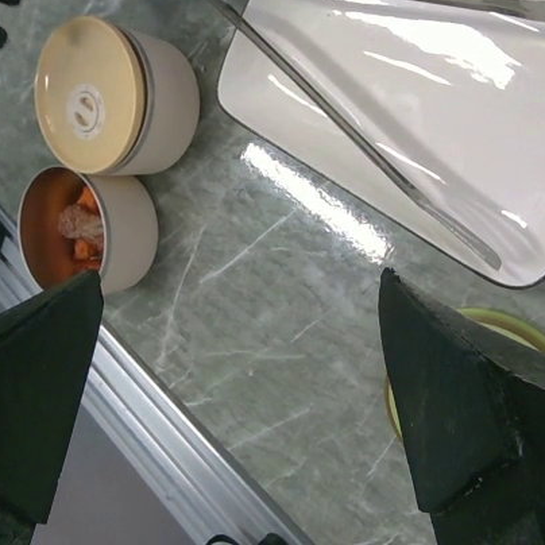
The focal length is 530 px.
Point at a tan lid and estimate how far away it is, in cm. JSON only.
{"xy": [91, 93], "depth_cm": 39.5}
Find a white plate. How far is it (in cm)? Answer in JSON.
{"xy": [520, 123], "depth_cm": 29.4}
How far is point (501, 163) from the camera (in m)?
0.300
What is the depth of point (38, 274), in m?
0.465
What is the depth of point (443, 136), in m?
0.318
